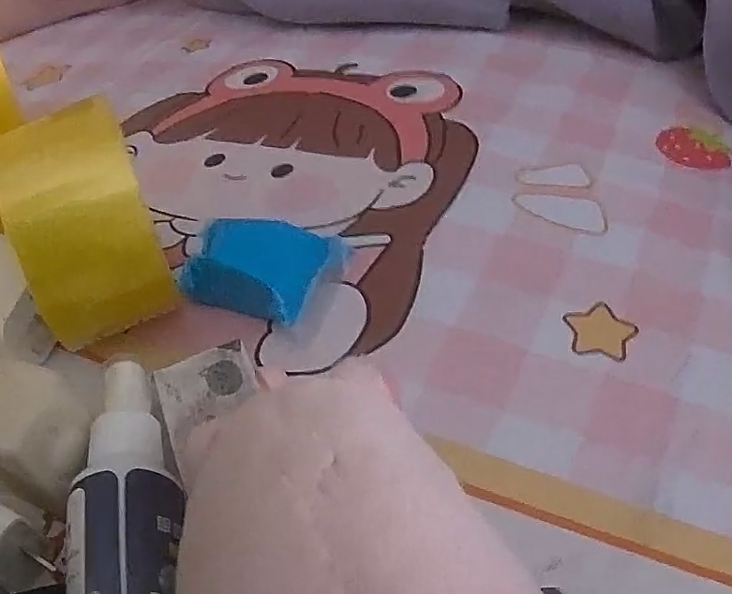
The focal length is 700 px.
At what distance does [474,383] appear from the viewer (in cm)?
21.1

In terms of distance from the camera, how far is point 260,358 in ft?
0.744

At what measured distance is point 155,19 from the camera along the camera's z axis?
469 millimetres

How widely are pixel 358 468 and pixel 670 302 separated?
6.35 inches

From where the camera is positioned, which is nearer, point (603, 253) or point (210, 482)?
point (210, 482)

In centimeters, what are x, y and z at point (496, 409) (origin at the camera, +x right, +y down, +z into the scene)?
(3.9, 3.3, 20.3)

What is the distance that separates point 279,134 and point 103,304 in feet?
0.492

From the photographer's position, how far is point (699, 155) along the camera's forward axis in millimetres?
292

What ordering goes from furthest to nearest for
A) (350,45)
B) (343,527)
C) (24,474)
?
(350,45)
(24,474)
(343,527)

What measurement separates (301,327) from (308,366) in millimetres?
18

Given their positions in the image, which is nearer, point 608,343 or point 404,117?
point 608,343

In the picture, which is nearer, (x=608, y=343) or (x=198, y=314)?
(x=608, y=343)

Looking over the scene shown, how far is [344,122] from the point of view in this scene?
32.7 cm

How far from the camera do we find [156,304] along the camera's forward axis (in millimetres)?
216

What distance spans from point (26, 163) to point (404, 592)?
0.166 metres

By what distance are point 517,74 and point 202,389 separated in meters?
0.244

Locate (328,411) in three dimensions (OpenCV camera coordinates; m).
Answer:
(-0.007, 0.021, 0.125)

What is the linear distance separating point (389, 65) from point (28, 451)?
278mm

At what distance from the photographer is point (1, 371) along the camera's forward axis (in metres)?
0.182

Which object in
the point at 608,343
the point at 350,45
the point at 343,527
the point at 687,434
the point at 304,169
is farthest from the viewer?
the point at 350,45

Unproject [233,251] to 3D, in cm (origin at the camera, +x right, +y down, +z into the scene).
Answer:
(-4.4, -1.6, 23.4)

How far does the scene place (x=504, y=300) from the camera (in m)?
0.235

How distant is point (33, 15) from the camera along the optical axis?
1.612 feet
